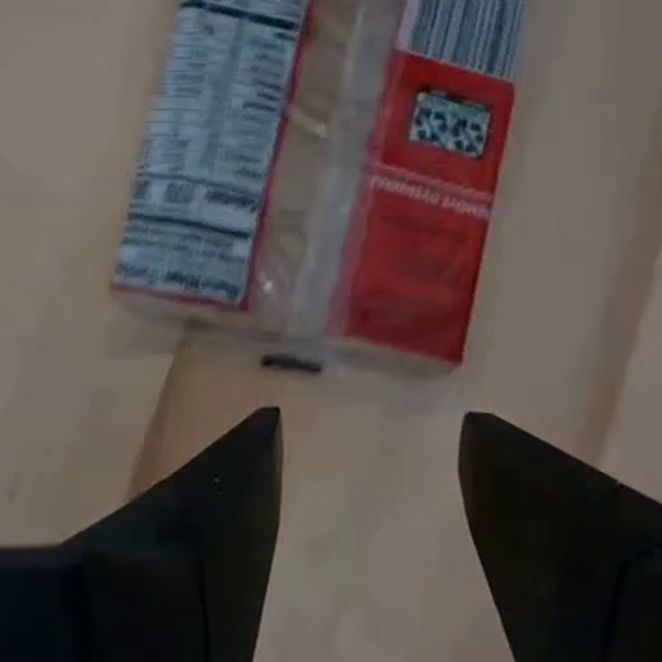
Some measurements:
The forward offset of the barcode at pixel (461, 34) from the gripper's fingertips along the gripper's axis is 0.100 meters.
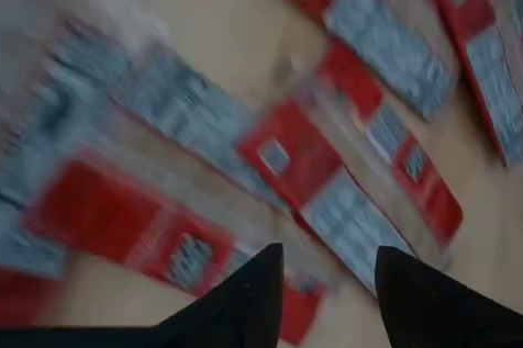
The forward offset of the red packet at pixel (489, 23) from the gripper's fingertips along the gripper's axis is 0.195 meters.
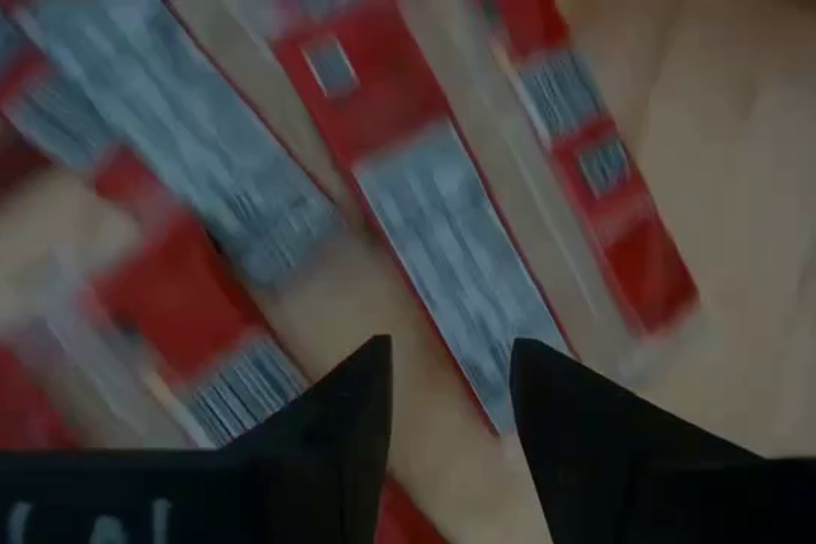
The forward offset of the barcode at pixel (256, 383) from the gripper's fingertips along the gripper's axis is 0.041 meters.
